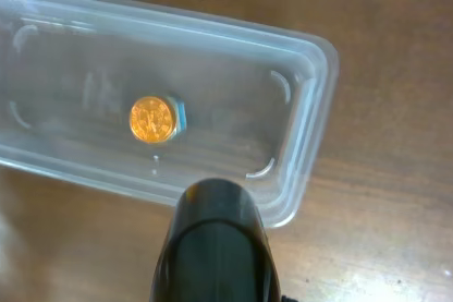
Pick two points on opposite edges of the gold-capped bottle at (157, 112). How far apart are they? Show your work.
Real size ≈ 3.8 cm
Edge pixels: (157, 96), (157, 142)
Apparent size = 142 - 96 = 46 px
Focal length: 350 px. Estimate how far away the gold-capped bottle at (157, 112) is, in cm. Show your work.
Depth = focal length × real size / apparent size = 350 × 3.8 / 46 = 28.9 cm
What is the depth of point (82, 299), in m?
0.421
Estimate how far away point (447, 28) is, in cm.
29.8
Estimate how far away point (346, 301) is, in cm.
36.7
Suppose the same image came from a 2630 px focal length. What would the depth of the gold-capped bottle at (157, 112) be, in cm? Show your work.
Depth = focal length × real size / apparent size = 2630 × 3.8 / 46 = 217.3 cm
